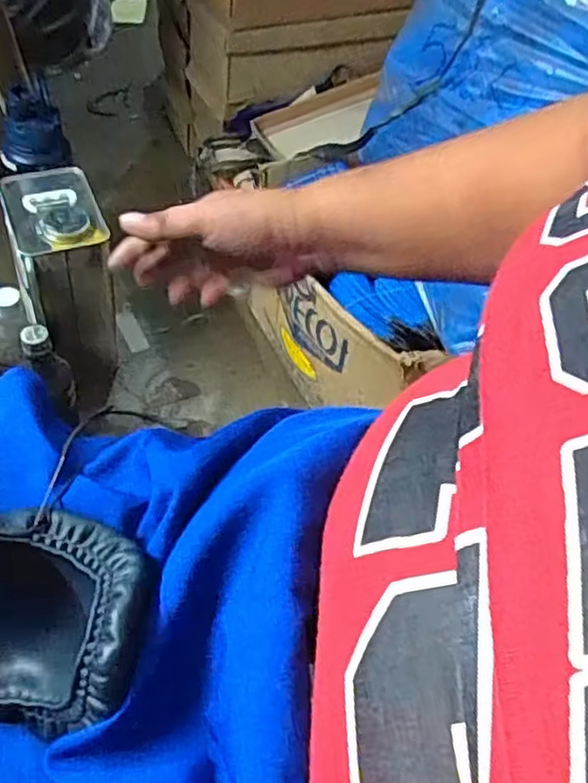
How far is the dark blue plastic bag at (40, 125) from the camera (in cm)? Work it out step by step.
Edges: (35, 76), (35, 172)
True size ~ 11.9 cm
Apparent size = 172 - 76 = 96 px
Focal length ~ 680 px
Distance from the camera = focal length * true size / apparent size = 680 * 11.9 / 96 = 84.3 cm
